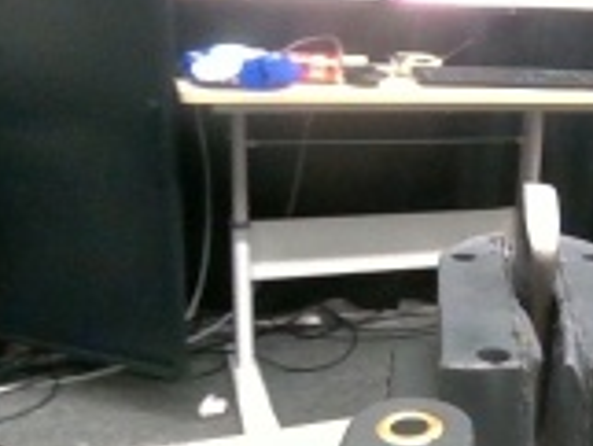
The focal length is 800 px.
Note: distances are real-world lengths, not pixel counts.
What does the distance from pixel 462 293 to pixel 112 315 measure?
174.8 cm

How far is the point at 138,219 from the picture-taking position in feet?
5.521

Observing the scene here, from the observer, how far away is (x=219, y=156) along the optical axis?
194.4 centimetres

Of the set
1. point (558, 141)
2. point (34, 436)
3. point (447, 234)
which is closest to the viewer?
point (34, 436)

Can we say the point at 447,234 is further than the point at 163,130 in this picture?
Yes

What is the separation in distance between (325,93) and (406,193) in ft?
2.298

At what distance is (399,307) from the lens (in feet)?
7.579

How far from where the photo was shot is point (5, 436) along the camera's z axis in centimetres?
174.4

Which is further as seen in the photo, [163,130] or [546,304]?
[163,130]

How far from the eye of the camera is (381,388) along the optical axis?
72.88 inches

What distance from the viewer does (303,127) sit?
1.997 meters

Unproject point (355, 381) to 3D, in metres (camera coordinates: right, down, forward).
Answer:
(0.144, 0.379, 1.904)

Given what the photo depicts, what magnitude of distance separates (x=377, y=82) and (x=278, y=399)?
29.35 inches

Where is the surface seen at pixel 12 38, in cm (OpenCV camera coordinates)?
(-54.4, -36.0, 171.8)

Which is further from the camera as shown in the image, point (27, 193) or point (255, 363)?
point (255, 363)

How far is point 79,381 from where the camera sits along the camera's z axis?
1.953 m

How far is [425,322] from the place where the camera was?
87.74 inches

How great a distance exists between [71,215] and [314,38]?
0.672m

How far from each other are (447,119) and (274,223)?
527mm

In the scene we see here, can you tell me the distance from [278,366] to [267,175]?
47.2 cm

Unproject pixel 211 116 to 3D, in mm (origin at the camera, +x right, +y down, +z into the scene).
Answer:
(-183, -242, 1912)

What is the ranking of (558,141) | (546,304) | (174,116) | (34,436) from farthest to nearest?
1. (558,141)
2. (34,436)
3. (174,116)
4. (546,304)

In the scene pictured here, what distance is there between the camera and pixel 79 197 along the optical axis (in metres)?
1.740
